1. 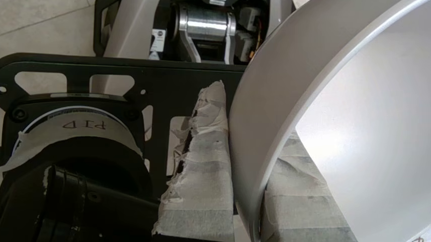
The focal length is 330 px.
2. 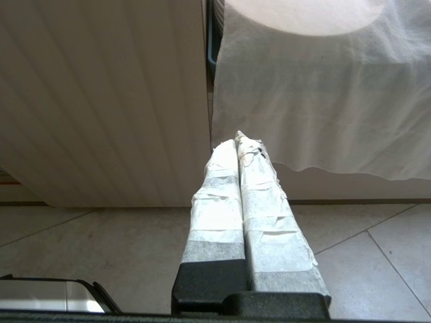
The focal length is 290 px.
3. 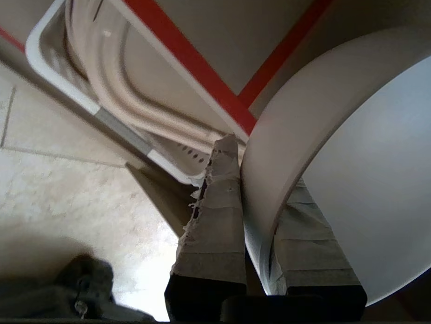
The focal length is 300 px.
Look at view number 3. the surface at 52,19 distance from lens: 273 millimetres
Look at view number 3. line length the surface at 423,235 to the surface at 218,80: 168 millimetres
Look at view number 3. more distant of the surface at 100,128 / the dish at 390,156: the surface at 100,128
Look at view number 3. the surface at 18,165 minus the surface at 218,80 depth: 404 millimetres
